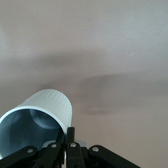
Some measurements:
What is the Euclidean distance between pixel (103, 64) and pixel (154, 85) (millimetres)? No need to be exact. Answer in a sentence.
My estimate is 122 mm.
What is the Euclidean distance between pixel (155, 48) and pixel (99, 36) (millimetres)? No need to be exact. Answer in a sentence.
My estimate is 118 mm.
What is the Euclidean distance between pixel (74, 160) and pixel (143, 157) (millimetres)? No need to be exact. Answer in a sentence.
My estimate is 346 mm.
